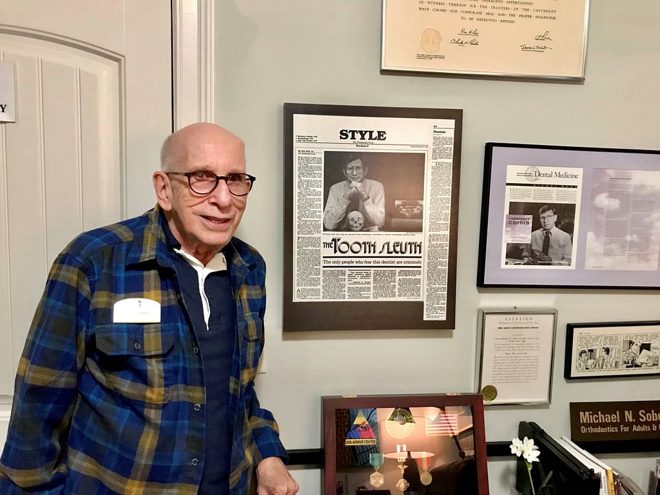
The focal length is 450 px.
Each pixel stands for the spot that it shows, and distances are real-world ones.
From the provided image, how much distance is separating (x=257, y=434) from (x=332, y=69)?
3.07 ft

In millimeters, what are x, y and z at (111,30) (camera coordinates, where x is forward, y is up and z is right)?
(1082, 523, -527)

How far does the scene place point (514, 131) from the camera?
4.11 ft

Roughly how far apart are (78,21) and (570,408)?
1.69 metres

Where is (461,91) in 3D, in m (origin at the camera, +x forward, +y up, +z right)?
(1.23, 0.43, 0.36)

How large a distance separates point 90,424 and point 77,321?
0.21 meters

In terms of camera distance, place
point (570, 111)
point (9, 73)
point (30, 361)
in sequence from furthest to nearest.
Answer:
point (570, 111), point (9, 73), point (30, 361)

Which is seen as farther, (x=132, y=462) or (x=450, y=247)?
(x=450, y=247)

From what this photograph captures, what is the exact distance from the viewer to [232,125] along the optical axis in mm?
1150

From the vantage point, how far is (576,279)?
4.26ft

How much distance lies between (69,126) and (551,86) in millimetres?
1274

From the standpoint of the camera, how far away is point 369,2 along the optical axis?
1167mm

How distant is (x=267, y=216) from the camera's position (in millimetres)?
1193

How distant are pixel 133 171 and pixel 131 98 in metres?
0.17

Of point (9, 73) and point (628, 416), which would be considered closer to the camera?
point (9, 73)

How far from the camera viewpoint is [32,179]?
108 centimetres

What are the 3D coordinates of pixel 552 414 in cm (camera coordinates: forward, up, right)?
(134, -50, 66)

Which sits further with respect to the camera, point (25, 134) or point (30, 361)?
point (25, 134)

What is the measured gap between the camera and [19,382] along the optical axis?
825mm

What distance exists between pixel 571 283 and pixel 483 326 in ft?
0.96

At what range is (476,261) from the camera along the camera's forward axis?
1.28m

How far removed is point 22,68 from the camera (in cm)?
106

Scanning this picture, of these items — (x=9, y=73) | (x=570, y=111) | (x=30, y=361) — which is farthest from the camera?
(x=570, y=111)
